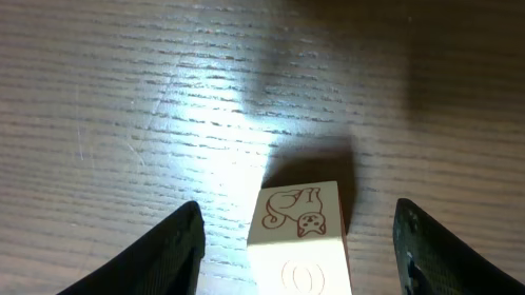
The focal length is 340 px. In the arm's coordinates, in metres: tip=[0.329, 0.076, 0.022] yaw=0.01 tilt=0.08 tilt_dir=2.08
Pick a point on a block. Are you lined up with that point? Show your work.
Block: at (296, 233)
Spot straight below the gripper: (296, 165)
Gap right in the picture ≈ 0.001 m
Gap up in the picture ≈ -0.008 m
Picture right, in the arm's axes = (cos(yaw), sin(yaw)) = (cos(0.01), sin(0.01)) = (1.000, 0.010)
Picture up, in the arm's axes = (-sin(yaw), cos(yaw)) = (-0.010, 1.000)
Move = gap right · picture right + gap up · picture up = 0.001 · (1.000, 0.010) + (-0.008) · (-0.010, 1.000) = (0.001, -0.008) m
New position = tip + move = (0.329, 0.076) + (0.001, -0.008) = (0.330, 0.068) m
Length of the move = √(0.001² + (-0.008)²) = 0.008 m
Lined up (within 0.02 m)? 0.008 < 0.02, so yes
